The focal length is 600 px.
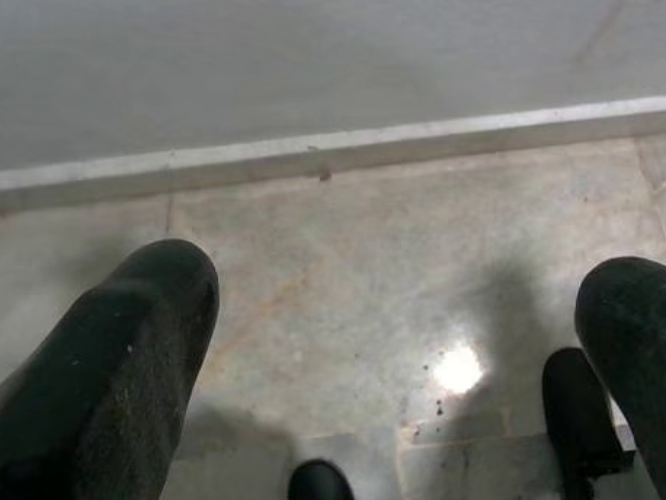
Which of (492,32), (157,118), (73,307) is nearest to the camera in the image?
(73,307)

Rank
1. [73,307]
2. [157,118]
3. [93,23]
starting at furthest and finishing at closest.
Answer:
[157,118]
[93,23]
[73,307]

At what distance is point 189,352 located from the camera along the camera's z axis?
9.0cm

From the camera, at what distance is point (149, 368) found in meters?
0.073

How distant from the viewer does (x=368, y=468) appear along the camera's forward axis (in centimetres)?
64.4

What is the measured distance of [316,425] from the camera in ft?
2.133

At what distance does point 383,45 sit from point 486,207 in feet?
1.018

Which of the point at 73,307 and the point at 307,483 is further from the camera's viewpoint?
the point at 307,483

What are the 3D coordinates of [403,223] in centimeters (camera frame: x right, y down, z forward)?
(8.2, -3.1, 67.7)

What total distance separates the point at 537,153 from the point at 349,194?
22.9cm

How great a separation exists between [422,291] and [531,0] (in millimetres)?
357

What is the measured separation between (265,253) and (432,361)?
0.222 meters

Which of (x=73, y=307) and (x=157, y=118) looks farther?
(x=157, y=118)

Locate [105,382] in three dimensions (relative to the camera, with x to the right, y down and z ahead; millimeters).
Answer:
(-24, 14, 65)

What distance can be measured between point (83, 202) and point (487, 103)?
0.453 metres

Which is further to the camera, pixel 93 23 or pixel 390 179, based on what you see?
pixel 390 179

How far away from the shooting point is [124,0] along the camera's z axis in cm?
33.6

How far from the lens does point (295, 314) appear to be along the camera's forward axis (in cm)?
66.5

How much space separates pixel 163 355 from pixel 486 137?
0.601 metres

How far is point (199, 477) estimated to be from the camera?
64.4 cm

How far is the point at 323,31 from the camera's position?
1.290 ft

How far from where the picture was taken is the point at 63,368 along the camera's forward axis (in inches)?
2.61

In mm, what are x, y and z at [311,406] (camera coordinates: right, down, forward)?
(-22, 170, 653)
